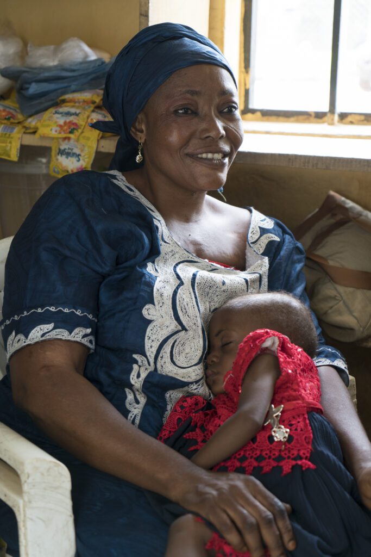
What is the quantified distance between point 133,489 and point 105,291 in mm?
476

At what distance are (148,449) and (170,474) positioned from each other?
0.07m

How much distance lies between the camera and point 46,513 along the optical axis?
3.49ft

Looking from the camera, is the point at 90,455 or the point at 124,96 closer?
the point at 90,455

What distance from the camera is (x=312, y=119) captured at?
104 inches

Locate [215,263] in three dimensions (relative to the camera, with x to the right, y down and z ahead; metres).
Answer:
(0.09, -0.04, 1.68)

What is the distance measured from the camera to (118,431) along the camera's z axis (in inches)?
48.4

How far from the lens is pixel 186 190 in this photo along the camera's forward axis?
174cm

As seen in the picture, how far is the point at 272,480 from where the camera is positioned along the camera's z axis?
1165mm

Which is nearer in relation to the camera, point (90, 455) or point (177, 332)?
point (90, 455)

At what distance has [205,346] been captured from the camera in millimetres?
1503

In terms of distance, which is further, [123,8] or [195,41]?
[123,8]

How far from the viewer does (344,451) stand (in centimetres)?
138

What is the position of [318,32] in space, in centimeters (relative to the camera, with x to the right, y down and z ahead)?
(59, -109, 256)

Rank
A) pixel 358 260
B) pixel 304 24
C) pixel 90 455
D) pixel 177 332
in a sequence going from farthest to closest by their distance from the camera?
pixel 304 24 → pixel 358 260 → pixel 177 332 → pixel 90 455

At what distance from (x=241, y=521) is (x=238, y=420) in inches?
7.8

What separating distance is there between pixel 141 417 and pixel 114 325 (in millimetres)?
234

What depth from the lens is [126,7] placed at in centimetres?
235

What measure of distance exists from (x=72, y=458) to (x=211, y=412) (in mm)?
356

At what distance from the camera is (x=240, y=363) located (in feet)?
4.35

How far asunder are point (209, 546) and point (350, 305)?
49.6 inches

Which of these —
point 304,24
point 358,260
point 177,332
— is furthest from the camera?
point 304,24

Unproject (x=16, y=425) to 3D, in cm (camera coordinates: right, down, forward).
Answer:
(-44, 38, 149)
